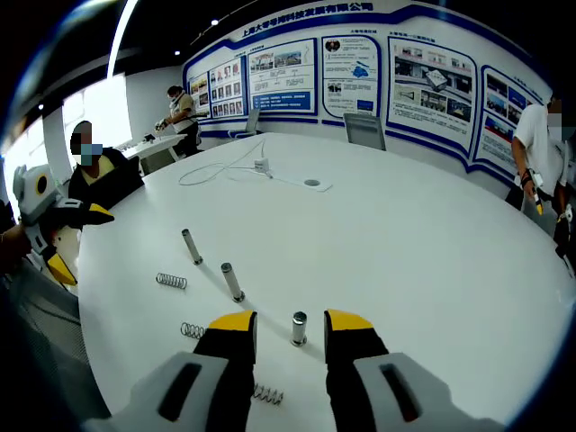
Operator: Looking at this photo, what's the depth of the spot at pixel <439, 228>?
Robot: Approximately 31.7 cm
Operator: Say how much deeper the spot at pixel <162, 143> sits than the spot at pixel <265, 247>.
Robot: Approximately 138.3 cm
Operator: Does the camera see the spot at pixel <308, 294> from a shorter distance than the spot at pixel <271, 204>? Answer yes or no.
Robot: Yes
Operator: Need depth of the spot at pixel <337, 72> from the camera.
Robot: Approximately 159.7 cm
